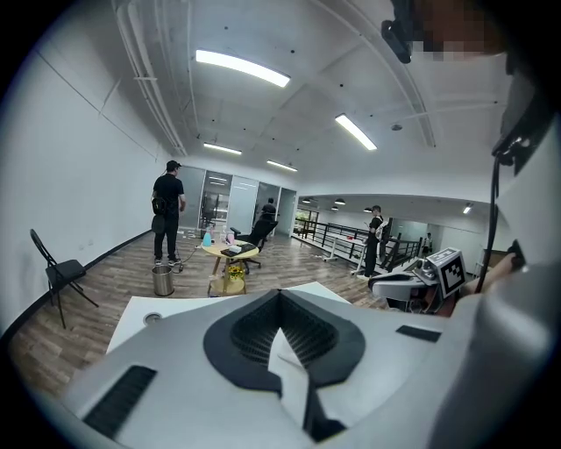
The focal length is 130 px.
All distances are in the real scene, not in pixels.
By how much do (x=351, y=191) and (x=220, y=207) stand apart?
4.79 meters

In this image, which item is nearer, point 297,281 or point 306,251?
point 297,281

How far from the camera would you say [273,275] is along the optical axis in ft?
7.63

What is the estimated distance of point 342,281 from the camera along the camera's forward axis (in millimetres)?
2393

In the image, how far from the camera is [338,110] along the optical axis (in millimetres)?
2394

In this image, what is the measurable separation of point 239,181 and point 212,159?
139.5 centimetres

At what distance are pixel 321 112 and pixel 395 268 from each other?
15.558 feet

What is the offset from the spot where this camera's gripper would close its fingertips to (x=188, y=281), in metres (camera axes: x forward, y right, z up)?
(1.446, -1.297, -0.751)

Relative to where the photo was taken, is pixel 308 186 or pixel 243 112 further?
pixel 308 186

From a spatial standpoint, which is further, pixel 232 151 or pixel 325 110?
pixel 232 151

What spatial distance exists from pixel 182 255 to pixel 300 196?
5.07 metres

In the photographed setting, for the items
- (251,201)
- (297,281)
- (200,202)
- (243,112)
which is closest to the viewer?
(297,281)

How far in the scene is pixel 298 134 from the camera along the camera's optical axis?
3.80 metres

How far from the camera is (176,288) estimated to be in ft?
4.40

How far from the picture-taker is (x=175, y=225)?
1.87 meters

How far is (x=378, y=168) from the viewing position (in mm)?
3052

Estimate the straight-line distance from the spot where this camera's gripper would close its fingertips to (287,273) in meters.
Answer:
2.58

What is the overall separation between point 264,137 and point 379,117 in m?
3.64

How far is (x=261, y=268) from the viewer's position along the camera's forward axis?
8.315ft

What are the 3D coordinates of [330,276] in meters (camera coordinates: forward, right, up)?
(2.593, 1.068, -1.100)

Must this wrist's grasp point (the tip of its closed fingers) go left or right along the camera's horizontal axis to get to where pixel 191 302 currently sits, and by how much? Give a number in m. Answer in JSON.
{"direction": "left", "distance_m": 0.337}

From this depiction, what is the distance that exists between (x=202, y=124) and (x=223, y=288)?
16.606 feet

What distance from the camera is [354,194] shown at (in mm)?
3779

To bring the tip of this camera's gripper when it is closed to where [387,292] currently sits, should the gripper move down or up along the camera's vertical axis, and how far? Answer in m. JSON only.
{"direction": "down", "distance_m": 0.068}

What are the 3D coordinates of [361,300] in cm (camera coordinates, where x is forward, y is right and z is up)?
(177.0, 130.8, -122.1)

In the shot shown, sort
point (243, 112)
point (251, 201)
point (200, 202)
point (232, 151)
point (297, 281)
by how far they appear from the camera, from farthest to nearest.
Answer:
point (251, 201) > point (200, 202) > point (232, 151) > point (243, 112) > point (297, 281)

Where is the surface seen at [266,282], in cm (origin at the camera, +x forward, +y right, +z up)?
(205.3, -23.1, -95.1)
